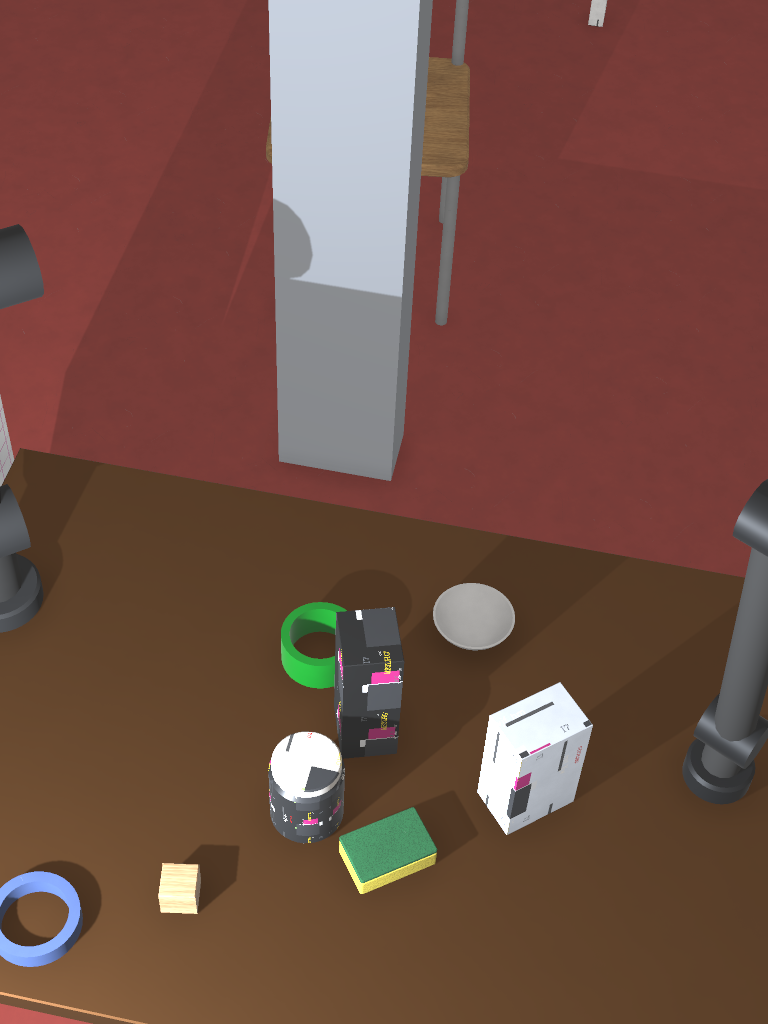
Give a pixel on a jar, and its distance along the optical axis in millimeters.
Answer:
(306, 787), 1677 millimeters

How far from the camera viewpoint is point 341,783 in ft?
5.593

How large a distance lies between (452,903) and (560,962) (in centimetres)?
13.4

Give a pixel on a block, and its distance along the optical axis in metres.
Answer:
(179, 888), 1.676 metres

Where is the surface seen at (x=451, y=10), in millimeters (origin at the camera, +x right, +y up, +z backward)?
(199, 1482, -4541)

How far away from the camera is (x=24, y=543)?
185.4cm

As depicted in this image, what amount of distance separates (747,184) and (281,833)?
9.224 feet

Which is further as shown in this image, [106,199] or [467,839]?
[106,199]

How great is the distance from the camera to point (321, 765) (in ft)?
5.564

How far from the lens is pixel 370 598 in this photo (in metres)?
1.994

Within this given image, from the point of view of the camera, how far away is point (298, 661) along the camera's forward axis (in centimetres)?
186.9

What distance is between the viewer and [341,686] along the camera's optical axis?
5.722 feet

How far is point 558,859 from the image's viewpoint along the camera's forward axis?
1.760 meters

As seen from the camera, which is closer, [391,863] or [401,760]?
[391,863]

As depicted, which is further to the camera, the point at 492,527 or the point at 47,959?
the point at 492,527

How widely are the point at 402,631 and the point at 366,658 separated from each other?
0.268 meters

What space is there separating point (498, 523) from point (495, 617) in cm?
128.8

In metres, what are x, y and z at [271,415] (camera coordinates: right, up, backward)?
(-0.251, 0.216, -3.435)

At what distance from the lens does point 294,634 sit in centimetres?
192.9
